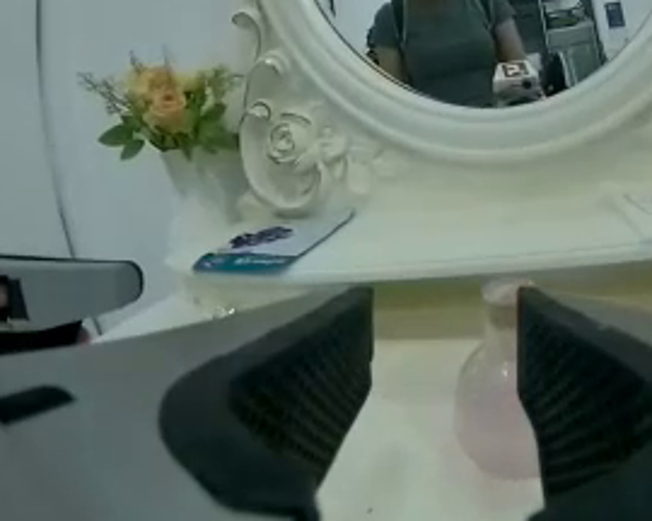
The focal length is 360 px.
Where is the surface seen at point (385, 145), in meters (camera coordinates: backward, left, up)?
(-0.359, -0.057, 0.114)

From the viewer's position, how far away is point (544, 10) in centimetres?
24.3

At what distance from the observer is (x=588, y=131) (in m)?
0.244

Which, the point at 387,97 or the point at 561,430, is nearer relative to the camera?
the point at 561,430

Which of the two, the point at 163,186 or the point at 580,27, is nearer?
the point at 580,27

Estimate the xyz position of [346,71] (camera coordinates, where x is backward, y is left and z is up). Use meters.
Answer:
(-0.333, -0.013, 0.184)

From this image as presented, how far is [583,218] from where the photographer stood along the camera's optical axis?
0.244 meters

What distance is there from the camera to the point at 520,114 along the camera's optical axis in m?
0.271

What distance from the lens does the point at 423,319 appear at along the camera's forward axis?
36.1 cm

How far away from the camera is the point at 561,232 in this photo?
0.780ft

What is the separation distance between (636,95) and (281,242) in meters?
0.357

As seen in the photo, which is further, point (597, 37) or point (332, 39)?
point (332, 39)

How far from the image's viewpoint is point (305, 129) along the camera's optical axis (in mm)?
388

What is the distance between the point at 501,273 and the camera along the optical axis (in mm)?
242

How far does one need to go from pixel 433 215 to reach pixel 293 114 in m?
0.188

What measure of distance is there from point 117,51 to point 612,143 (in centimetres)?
75.3

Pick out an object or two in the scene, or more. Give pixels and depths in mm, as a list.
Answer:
- container (491, 416): 201 mm

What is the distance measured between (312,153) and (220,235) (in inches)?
6.64
